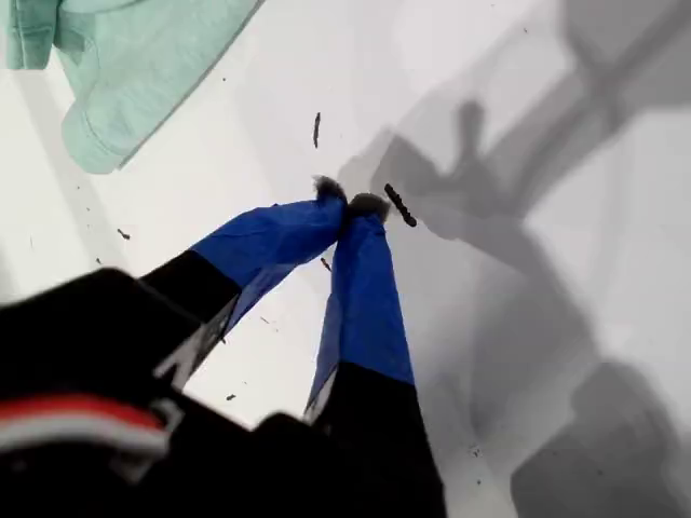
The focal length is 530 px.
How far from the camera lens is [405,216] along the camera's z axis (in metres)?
0.186

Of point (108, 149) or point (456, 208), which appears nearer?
point (456, 208)

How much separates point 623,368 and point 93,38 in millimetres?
267

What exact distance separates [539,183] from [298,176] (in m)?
0.093

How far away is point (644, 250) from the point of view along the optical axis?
0.480 feet

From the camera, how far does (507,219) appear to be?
16.6 centimetres

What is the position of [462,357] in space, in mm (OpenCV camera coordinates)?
(42, 34, 185)

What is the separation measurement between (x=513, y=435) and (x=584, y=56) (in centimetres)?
12.0

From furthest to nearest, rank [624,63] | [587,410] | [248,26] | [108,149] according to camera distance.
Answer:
[108,149]
[248,26]
[587,410]
[624,63]

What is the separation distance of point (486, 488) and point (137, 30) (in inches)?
9.38

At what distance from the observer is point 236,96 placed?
222 mm

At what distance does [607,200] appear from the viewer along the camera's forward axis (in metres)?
0.149

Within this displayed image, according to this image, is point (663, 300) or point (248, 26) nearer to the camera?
point (663, 300)

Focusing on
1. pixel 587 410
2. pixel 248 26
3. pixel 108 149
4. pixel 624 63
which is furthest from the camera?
pixel 108 149

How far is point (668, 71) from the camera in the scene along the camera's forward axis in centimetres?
13.5

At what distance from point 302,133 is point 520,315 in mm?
105

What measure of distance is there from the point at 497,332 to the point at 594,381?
31 mm

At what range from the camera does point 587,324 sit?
0.158 meters

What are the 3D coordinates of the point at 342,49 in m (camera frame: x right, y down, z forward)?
(0.000, -0.074, 0.188)

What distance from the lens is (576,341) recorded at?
0.162 meters

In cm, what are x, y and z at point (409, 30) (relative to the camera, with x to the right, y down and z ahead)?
(2.2, -7.4, 17.2)

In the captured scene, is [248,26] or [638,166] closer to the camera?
[638,166]

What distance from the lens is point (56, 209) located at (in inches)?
12.84
